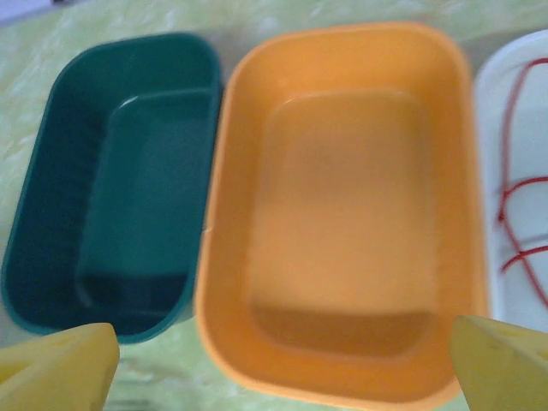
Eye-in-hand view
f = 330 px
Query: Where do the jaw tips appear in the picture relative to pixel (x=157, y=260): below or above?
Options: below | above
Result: below
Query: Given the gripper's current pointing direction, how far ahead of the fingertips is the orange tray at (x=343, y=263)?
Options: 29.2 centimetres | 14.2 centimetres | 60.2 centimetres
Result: 14.2 centimetres
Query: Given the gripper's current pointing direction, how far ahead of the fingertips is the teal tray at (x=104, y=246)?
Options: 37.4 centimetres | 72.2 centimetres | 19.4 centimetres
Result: 19.4 centimetres
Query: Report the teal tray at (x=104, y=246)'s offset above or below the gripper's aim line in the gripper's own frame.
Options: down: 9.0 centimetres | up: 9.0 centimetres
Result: down: 9.0 centimetres
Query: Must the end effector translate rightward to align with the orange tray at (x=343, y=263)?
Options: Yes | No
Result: Yes
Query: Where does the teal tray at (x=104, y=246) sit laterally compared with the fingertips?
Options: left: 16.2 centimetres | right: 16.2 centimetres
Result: left: 16.2 centimetres
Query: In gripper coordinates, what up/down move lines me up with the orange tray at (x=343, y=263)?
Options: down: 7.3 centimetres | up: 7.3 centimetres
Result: down: 7.3 centimetres
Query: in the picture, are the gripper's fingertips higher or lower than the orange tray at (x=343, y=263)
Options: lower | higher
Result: lower
